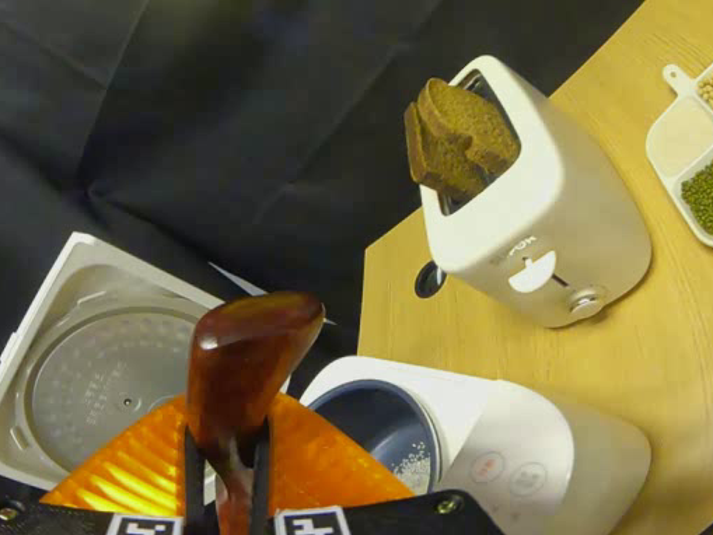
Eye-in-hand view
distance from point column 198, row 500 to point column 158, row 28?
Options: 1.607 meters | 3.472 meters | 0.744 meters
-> 0.744 meters
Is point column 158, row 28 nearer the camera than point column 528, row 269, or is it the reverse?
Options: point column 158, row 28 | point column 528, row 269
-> point column 528, row 269
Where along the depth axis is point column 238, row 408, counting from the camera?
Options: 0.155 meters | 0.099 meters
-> 0.099 meters
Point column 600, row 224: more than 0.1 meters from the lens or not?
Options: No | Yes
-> Yes
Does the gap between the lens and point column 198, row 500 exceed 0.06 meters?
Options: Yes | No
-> Yes
